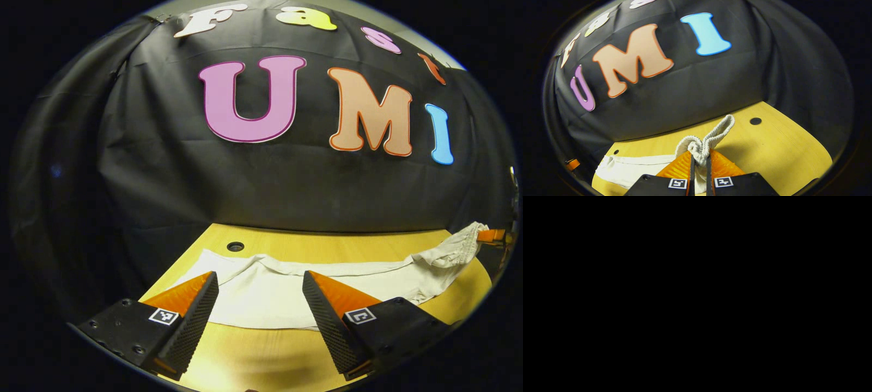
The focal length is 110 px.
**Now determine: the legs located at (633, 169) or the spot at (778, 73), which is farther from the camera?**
spot at (778, 73)

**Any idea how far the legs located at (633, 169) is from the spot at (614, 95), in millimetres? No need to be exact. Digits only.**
420

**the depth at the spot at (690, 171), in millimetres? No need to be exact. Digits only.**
78

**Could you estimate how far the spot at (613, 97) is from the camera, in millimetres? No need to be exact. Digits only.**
418

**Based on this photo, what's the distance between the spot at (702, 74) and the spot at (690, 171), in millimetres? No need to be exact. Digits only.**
424

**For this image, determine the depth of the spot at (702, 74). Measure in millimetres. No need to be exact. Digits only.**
451

